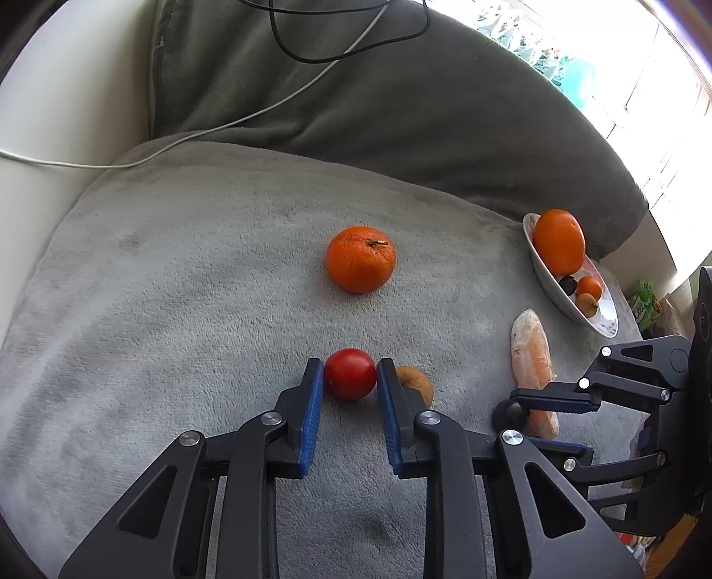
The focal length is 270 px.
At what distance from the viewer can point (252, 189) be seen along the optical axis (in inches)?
7.39

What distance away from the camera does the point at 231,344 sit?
122 mm

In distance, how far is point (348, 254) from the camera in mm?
147

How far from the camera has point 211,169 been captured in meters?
0.189

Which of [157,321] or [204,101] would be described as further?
[204,101]

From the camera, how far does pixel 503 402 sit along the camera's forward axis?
5.50 inches

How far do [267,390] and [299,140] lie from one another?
0.252m

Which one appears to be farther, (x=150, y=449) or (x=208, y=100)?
(x=208, y=100)

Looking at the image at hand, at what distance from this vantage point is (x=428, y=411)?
0.267 ft

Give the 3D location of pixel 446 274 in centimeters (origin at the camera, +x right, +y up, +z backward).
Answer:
(7.3, 1.7, -19.8)

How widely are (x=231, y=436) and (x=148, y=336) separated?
0.249 feet

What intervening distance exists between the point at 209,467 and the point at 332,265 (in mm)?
118

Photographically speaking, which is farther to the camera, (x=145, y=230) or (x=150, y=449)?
(x=145, y=230)

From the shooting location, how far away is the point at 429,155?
27.5 cm

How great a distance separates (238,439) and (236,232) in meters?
0.131

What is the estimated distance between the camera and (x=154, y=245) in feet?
0.451

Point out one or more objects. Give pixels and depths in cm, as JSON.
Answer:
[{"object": "grey blanket", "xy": [178, 267], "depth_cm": 13.5}, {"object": "red cherry tomato", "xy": [349, 374], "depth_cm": 11.7}]

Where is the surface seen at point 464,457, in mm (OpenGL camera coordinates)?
(31, -44, -60)
